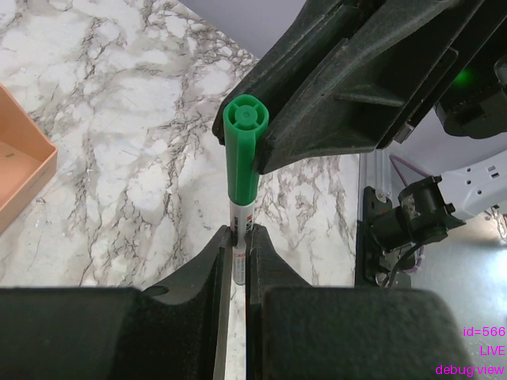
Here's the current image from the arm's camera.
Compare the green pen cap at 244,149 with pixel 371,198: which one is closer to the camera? the green pen cap at 244,149
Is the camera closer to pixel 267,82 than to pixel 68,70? yes
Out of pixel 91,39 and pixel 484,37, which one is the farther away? pixel 91,39
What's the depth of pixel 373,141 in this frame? 14.0 cm
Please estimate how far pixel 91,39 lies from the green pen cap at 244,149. 45.4 cm
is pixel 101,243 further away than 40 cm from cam no
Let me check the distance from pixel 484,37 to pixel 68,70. 43.1 cm
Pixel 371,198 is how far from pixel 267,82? 54.4 cm
